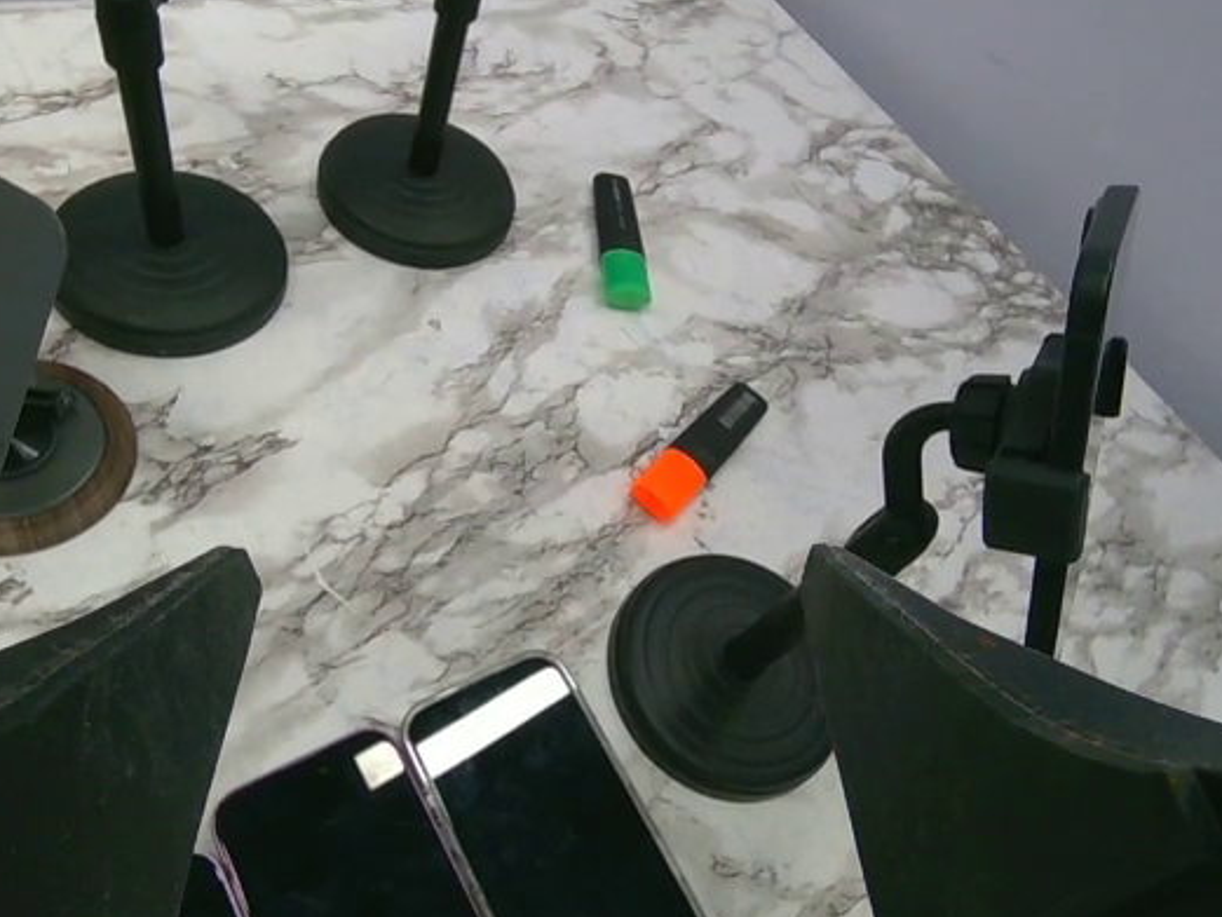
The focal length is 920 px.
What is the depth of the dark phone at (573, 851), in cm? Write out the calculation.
Real span ≈ 6.8 cm
Endpoints: (486, 899), (641, 815)
Span in the image = sqrt((641 - 486)^2 + (899 - 815)^2) = 176 px
Distance = focal length * real span / span in the image = 920 * 6.8 / 176 = 35.5 cm
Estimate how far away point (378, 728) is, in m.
0.365
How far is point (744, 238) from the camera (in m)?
0.600
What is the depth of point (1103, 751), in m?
0.068
